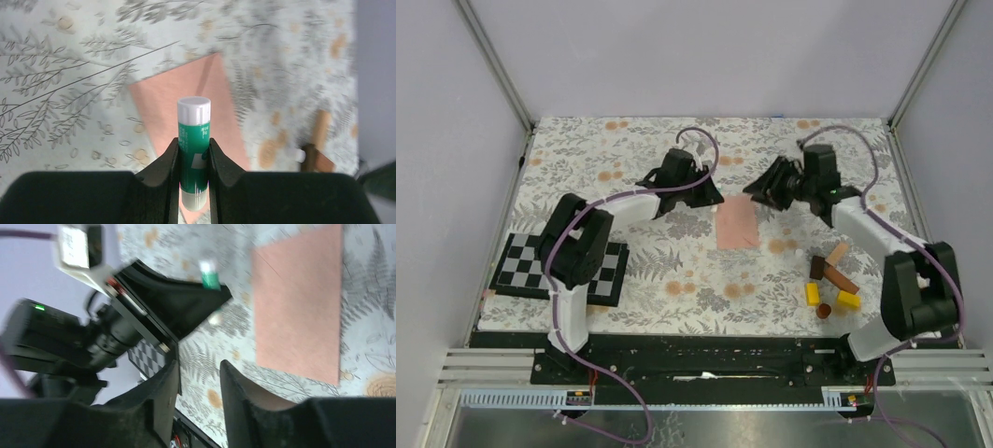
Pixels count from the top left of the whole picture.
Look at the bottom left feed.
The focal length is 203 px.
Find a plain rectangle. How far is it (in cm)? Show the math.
Location: (298, 303)
Edge pixels: (254, 301), (340, 304)
Size in the image = √((340 - 254)² + (304 - 301)²) = 86 px
Real size ≈ 10.4 cm
Depth = focal length · real size / size in the image = 203 · 10.4 / 86 = 24.5 cm
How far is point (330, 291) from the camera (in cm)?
20.3
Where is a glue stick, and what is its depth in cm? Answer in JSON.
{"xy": [210, 276], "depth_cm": 22.0}
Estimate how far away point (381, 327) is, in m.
0.179
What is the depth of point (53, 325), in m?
0.203
